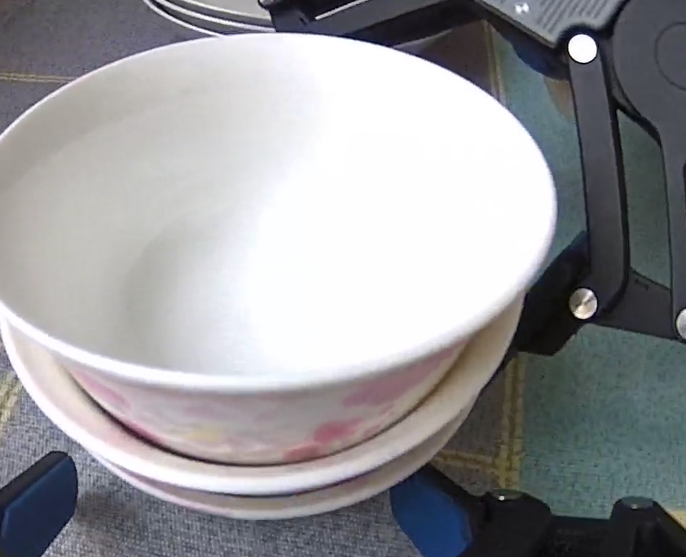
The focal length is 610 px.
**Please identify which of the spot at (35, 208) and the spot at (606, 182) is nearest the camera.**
Closer: the spot at (35, 208)

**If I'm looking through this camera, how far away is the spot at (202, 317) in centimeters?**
That's 13.5 centimeters.

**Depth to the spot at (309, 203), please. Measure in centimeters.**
Approximately 15.0 centimeters.

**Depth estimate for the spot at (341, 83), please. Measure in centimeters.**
I'd estimate 14.3 centimeters.

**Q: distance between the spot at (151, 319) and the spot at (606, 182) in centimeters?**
Close to 11.2 centimeters.

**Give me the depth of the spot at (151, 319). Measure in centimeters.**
Around 13.1 centimeters.

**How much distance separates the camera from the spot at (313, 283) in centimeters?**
14.4 centimeters, roughly.

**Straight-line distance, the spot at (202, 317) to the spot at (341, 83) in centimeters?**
Close to 6.6 centimeters.

